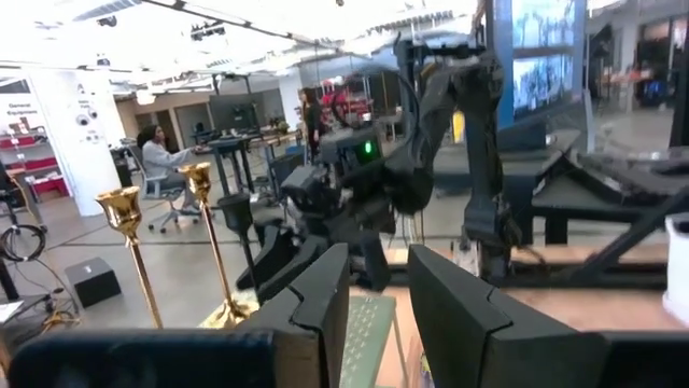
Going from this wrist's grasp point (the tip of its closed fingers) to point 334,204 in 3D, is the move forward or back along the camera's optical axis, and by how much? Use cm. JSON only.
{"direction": "forward", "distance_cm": 25.5}

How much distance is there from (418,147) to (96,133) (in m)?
5.704

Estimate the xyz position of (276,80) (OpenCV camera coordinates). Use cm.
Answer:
(-105.6, -172.6, 514.1)

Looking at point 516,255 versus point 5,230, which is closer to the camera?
point 516,255

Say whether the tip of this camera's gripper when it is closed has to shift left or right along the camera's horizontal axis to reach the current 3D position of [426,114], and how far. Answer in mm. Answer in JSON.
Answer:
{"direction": "right", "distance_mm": 103}

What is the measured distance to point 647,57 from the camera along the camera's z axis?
154.16 inches

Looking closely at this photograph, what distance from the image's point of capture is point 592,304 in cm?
57.5

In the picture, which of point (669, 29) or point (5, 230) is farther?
point (669, 29)

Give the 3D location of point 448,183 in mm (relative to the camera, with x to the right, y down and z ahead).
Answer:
(305, -41, 1055)

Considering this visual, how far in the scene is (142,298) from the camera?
8.746 feet

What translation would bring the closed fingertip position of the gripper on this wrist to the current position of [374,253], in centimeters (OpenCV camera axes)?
(1.4, 3.2, 20.9)

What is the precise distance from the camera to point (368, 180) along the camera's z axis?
408 millimetres

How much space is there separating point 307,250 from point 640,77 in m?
5.198

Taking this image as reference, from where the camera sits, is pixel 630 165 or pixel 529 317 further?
pixel 630 165

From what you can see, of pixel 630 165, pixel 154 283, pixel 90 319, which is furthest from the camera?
pixel 154 283

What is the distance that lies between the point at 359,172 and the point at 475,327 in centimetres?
33.9

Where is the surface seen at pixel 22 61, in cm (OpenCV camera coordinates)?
(-398.7, -165.5, 423.3)

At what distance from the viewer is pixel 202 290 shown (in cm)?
265.8

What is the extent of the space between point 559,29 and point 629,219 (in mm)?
650

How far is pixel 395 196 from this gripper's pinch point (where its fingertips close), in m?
0.345

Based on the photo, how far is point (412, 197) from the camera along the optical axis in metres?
0.452

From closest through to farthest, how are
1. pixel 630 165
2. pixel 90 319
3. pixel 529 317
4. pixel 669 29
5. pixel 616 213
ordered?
pixel 529 317
pixel 616 213
pixel 630 165
pixel 90 319
pixel 669 29

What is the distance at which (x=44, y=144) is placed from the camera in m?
4.830

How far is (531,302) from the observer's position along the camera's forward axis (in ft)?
1.993

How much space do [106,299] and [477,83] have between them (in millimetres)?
3208

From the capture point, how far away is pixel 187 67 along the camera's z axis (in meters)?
5.007

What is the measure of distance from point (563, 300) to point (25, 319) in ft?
11.074
